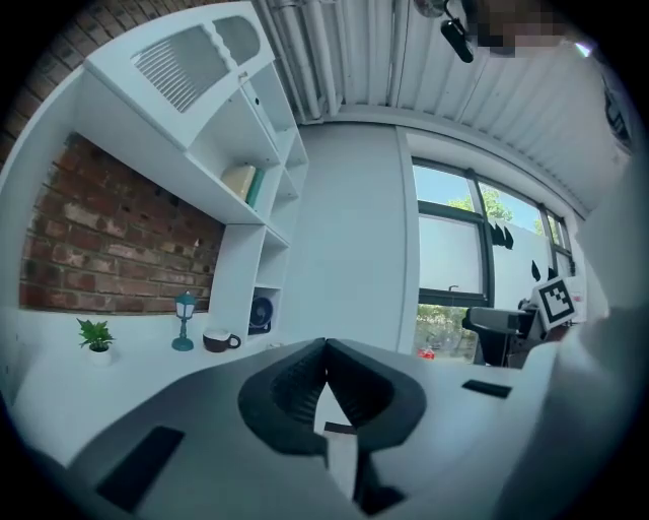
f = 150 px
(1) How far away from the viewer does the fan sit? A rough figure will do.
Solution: 69 cm, roughly.
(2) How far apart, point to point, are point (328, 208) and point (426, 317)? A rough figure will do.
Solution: 125 cm or so.
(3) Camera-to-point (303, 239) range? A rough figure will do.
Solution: 103 cm from the camera.
